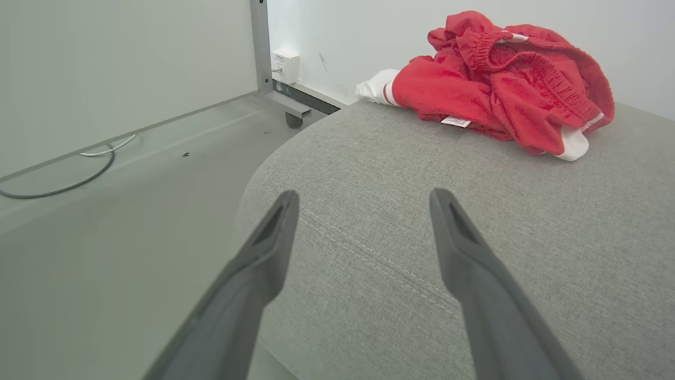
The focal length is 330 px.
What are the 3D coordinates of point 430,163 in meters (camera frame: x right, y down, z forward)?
(0.086, -0.025, 0.295)

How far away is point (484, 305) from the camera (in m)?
0.068

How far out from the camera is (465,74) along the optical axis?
0.341 meters

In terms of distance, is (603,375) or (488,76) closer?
(603,375)

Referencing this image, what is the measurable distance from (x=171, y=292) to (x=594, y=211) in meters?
0.575

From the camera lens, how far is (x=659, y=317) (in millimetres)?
185

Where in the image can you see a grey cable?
(50, 193)

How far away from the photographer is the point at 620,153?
29.6 centimetres

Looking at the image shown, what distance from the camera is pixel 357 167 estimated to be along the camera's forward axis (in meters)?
0.301

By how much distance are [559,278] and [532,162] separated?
12.0 cm

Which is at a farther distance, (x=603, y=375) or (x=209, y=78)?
(x=209, y=78)

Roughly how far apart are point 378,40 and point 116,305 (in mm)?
805

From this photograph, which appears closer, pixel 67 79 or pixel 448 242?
pixel 448 242

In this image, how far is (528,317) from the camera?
0.062 meters

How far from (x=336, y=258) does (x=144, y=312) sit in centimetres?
40.7

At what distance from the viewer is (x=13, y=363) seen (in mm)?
436

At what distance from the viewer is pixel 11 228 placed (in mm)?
626

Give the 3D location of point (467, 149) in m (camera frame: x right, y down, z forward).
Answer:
(0.126, -0.040, 0.306)
